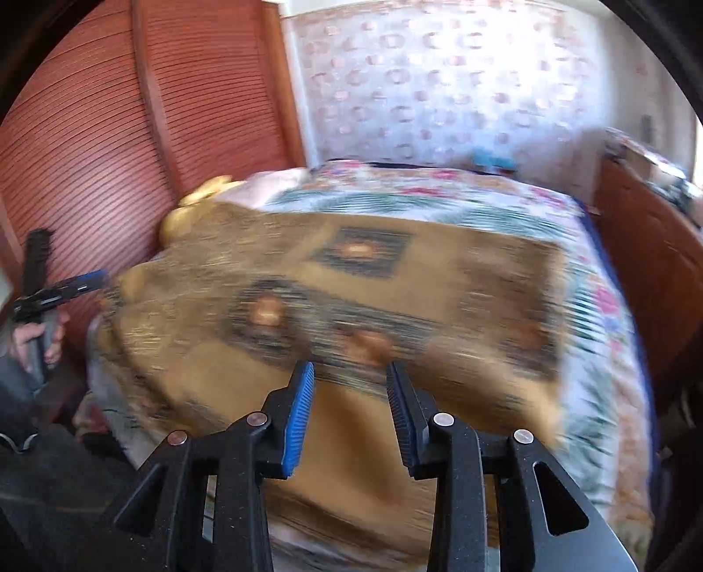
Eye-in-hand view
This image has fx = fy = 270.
[request] Could you estimate how far the spot at <533, 173> is from the camera in centimetres?
[reply] 147 centimetres
[request] Could you estimate how far the spot at <396, 181> is from the camera in centimetres?
[reply] 124 centimetres
[request] Could you estimate how far the spot at <289, 238> is from the camera in centimetres?
[reply] 36 centimetres
[request] Could you estimate how far the spot at <384, 195> is from the camera in centimetres?
[reply] 45 centimetres
[request] Could you estimate how far the spot at <516, 434> is from the camera in centimetres?
[reply] 6 centimetres
[request] Could you estimate how far the spot at <279, 138> is from the camera in centimetres?
[reply] 122 centimetres
